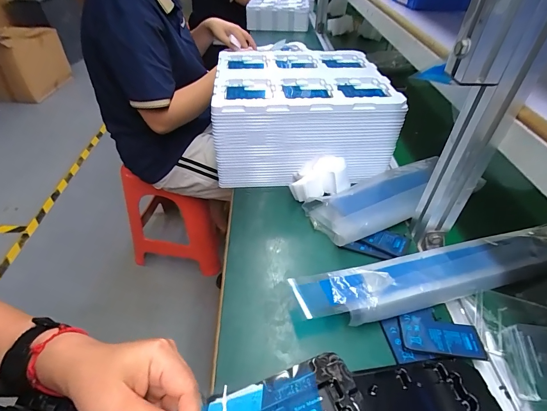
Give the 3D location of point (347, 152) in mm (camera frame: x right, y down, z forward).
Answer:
(130, -93, 546)

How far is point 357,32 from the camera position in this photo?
1248 mm

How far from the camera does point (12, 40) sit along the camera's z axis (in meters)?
2.04

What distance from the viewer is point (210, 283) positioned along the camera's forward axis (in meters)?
1.32

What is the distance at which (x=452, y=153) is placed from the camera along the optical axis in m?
0.39

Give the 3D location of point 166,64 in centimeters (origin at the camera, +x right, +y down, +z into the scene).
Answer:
(-24.5, -32.1, 70.6)

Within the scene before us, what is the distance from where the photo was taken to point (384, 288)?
388 millimetres

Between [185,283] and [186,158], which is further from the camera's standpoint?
[185,283]

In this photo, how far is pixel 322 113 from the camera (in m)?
0.48

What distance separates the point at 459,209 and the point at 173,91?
0.65m

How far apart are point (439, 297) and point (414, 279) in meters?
0.04

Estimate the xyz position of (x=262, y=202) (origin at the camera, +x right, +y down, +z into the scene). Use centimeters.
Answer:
(-2.1, -0.5, 57.2)

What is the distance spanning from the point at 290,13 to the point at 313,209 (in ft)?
3.22

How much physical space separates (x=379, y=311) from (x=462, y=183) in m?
0.20

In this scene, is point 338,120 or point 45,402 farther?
point 338,120

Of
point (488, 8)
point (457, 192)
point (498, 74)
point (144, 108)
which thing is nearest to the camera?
point (488, 8)

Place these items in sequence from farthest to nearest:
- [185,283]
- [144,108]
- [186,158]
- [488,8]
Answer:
[185,283], [186,158], [144,108], [488,8]

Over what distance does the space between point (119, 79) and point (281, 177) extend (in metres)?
0.45

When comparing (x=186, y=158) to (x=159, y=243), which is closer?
(x=186, y=158)

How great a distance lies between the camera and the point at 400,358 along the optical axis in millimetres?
354

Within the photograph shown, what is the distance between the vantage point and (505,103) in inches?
13.10

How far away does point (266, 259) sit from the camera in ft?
1.51

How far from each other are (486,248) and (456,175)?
0.423ft
